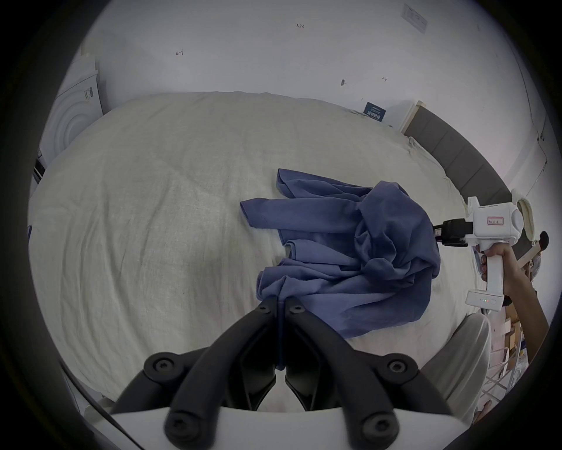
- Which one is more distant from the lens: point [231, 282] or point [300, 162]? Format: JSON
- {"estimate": "point [300, 162]"}
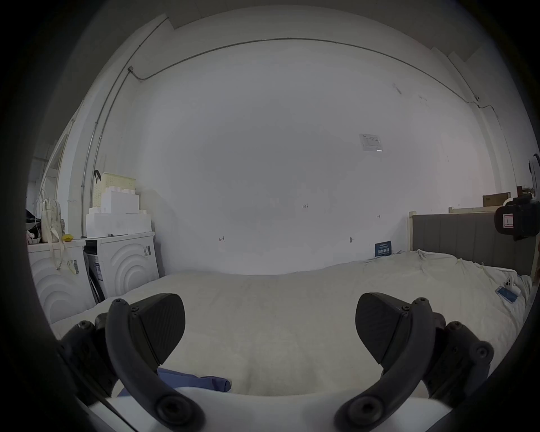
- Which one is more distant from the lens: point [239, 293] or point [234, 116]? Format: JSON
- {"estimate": "point [234, 116]"}
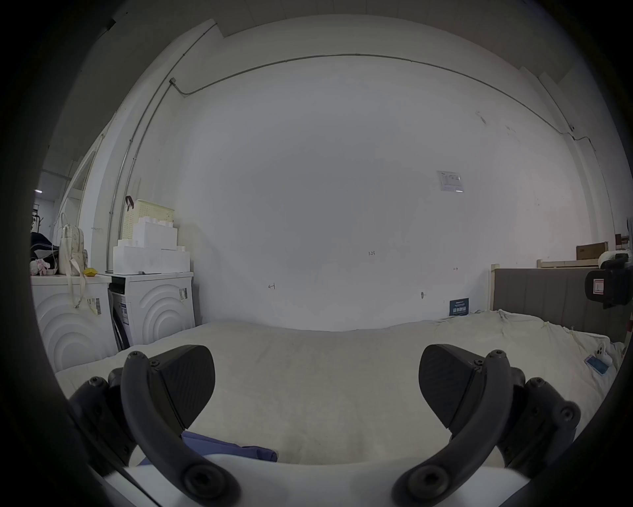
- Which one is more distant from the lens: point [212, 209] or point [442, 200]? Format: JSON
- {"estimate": "point [212, 209]"}
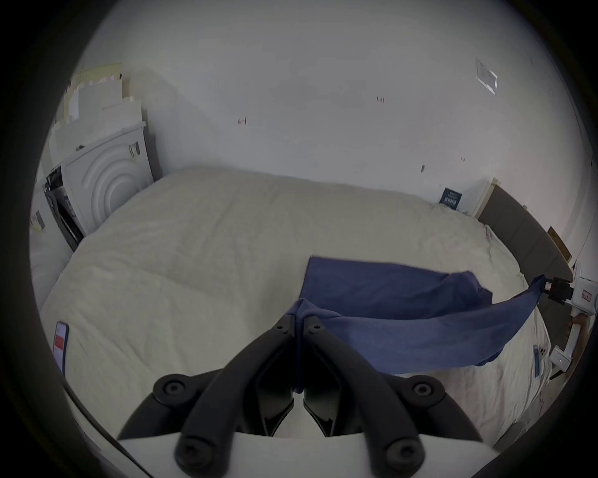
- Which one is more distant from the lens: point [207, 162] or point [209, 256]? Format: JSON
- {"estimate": "point [207, 162]"}
